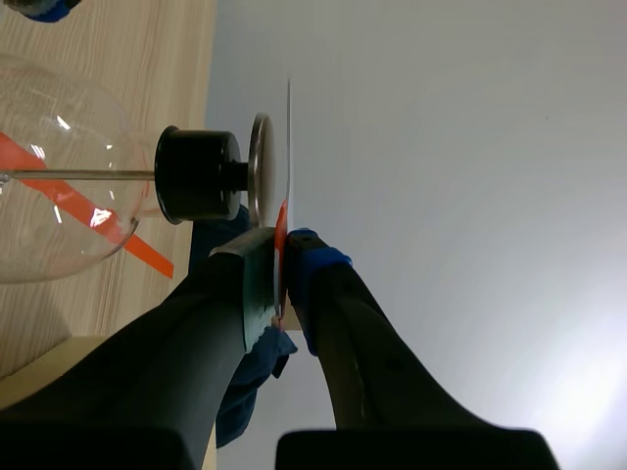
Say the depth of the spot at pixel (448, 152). 103.5 cm
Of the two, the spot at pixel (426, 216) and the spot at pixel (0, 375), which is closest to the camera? the spot at pixel (0, 375)
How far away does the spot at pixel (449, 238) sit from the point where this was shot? 114.2 cm
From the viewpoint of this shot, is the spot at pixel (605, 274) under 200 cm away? yes
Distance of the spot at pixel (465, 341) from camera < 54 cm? no
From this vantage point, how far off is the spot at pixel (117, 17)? 35.1 cm
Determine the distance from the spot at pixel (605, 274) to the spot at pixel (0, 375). 148.3 cm
